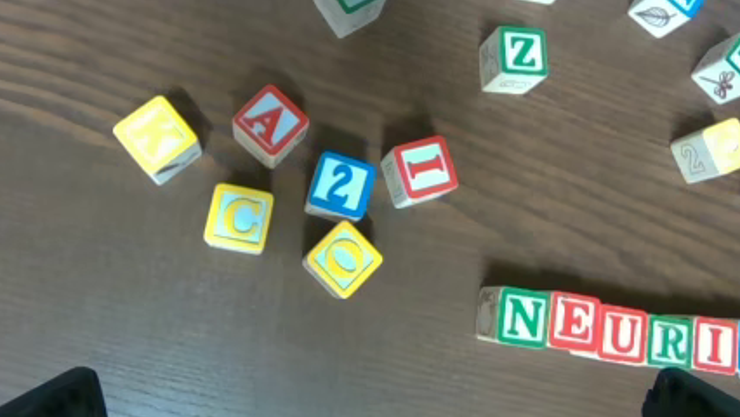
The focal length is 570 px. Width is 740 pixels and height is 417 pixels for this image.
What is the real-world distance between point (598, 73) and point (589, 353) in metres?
0.183

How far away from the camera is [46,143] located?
29.7 centimetres

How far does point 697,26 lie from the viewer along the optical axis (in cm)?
39.5

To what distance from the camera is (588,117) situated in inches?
14.40

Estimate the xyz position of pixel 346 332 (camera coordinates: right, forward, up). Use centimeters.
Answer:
(-1.3, 31.4, -6.9)

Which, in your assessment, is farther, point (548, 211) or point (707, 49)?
point (707, 49)

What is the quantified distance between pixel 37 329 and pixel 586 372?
305 mm

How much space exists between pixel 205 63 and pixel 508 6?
19.6cm

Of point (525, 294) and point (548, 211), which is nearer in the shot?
point (525, 294)

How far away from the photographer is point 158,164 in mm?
278

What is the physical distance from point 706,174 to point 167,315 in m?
0.334

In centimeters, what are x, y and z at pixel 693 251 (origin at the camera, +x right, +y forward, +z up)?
(21.1, 36.7, -2.8)

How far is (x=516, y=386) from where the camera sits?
0.329 meters

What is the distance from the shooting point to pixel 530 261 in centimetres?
34.2

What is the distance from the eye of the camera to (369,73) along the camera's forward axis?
1.114 ft

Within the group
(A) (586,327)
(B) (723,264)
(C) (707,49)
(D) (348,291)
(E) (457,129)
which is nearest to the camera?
(D) (348,291)

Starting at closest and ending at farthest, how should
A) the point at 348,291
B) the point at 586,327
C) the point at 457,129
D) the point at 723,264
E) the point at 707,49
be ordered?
the point at 348,291 < the point at 586,327 < the point at 457,129 < the point at 723,264 < the point at 707,49

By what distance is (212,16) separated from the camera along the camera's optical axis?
1.067 feet

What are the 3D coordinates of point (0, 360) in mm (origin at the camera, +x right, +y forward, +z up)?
(-183, 277, -75)

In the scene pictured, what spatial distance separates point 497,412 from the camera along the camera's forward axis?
32.5 centimetres

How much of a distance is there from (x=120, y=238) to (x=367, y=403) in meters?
0.159

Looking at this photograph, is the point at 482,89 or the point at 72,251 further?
the point at 482,89

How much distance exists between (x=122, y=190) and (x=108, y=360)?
88 millimetres
